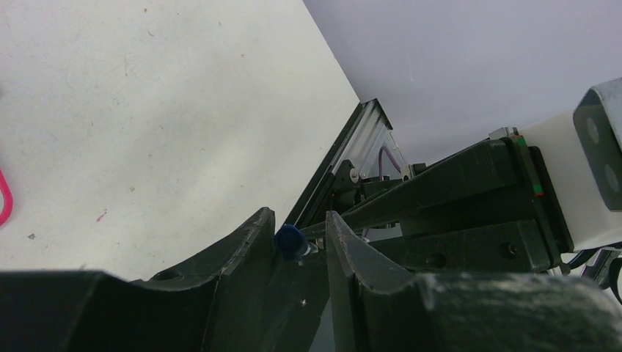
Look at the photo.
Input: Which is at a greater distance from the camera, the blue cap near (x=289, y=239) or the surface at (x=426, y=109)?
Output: The surface at (x=426, y=109)
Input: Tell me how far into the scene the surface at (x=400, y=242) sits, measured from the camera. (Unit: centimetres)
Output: ~16.8 centimetres
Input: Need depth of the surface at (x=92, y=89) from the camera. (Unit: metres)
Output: ~0.331 metres
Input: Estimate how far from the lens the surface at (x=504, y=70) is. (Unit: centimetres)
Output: ~59.7 centimetres
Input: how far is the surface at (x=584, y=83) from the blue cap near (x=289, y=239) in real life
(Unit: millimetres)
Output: ~684 millimetres
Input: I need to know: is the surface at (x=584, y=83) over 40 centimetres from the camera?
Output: Yes
